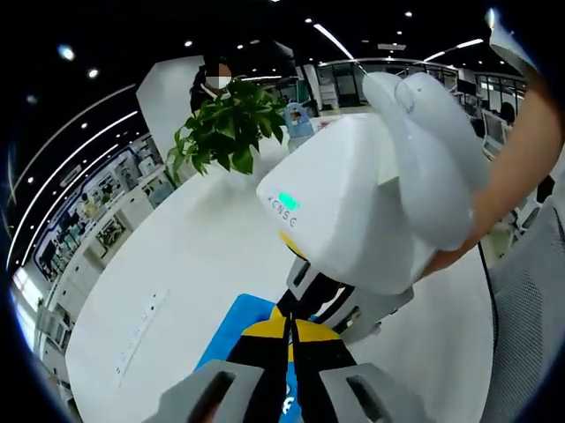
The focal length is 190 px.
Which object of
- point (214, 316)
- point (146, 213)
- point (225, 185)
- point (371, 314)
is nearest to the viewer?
point (371, 314)

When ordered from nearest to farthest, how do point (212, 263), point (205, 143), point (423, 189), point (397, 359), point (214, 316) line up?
1. point (423, 189)
2. point (397, 359)
3. point (214, 316)
4. point (212, 263)
5. point (205, 143)

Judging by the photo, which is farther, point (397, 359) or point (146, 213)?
point (146, 213)

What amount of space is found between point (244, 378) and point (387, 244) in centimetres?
6.3

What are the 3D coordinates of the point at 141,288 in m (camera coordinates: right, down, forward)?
(-0.387, 0.156, 0.342)

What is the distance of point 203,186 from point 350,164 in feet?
2.608

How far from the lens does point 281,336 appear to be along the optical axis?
0.085 m

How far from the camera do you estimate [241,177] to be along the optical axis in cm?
55.6

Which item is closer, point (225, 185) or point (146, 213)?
point (225, 185)

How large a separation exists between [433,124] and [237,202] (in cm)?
52.5

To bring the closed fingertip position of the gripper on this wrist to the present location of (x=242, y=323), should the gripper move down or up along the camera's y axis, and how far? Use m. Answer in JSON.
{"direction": "down", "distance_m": 0.064}

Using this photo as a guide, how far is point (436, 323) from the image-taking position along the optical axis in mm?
158

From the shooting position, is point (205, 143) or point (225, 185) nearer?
point (205, 143)

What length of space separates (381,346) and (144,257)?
634 mm

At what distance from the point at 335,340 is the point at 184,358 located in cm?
26.9

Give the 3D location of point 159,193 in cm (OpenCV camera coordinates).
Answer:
(-227.6, -58.6, 255.0)

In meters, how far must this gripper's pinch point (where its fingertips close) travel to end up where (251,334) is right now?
0.042

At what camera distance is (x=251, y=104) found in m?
0.411

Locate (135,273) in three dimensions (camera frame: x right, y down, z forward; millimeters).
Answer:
(-469, 137, 397)

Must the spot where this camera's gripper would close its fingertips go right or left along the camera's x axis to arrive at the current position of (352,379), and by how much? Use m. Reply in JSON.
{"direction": "right", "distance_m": 0.018}

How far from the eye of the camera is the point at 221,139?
1.371 feet

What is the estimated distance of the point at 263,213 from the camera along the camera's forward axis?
432mm

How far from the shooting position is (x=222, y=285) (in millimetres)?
301

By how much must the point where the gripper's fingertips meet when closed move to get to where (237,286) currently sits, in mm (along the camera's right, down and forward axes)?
(-95, 40, 176)

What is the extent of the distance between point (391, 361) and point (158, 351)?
363 mm

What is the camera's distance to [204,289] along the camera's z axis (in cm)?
30.2

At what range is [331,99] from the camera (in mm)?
4332
